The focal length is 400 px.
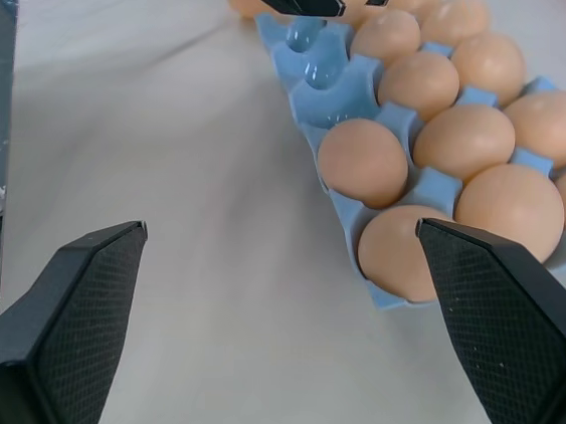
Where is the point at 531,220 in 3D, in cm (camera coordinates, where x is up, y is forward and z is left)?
(-0.3, 15.8, -9.7)

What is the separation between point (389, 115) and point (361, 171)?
46mm

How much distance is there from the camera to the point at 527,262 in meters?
0.073

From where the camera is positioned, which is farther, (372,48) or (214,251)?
(372,48)

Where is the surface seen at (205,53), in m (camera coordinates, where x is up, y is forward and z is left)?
(0.126, 0.308, 0.062)

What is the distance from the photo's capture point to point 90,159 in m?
0.243

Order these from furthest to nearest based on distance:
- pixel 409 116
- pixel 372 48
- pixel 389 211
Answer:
pixel 372 48
pixel 409 116
pixel 389 211

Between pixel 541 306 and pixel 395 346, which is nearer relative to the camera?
pixel 541 306

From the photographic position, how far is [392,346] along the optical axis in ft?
0.560

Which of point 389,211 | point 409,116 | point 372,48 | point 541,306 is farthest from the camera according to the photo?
point 372,48

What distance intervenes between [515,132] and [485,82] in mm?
38

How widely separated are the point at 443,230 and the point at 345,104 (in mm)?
157

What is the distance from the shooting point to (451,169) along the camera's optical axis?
0.590 ft

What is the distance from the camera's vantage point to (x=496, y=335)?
0.072 metres

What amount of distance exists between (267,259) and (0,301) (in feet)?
0.436

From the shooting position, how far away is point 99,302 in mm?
72

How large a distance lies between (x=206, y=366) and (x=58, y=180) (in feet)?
0.491

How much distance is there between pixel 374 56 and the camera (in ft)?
0.772

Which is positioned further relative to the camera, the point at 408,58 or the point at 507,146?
the point at 408,58

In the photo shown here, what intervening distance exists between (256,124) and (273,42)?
0.204ft

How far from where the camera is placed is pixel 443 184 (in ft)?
0.574

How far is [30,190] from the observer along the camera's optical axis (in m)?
0.230

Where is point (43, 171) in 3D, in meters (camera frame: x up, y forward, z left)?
(0.025, 0.238, 0.150)
